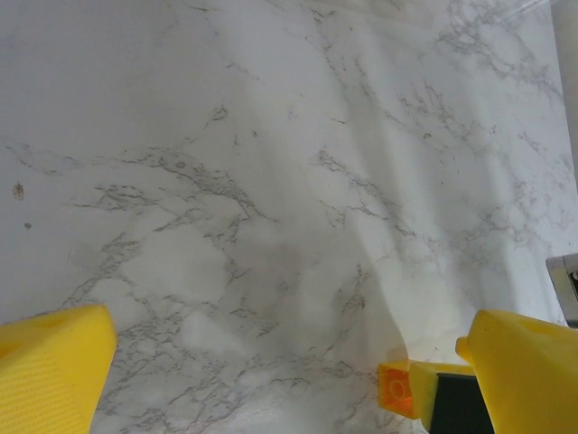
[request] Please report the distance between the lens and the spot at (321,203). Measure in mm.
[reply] 264
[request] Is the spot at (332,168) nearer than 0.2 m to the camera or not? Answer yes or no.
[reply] No.
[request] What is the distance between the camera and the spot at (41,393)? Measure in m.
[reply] 0.070
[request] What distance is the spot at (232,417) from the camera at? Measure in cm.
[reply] 20.2
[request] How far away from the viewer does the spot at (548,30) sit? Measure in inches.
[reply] 24.5
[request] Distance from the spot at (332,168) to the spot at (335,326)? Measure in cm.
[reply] 11.8
